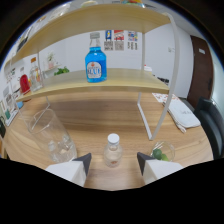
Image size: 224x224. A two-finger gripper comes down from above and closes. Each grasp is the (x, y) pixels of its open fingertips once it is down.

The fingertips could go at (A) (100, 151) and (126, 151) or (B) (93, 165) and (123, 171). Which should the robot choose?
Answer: A

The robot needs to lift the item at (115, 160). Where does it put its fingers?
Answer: [[100, 154], [126, 142]]

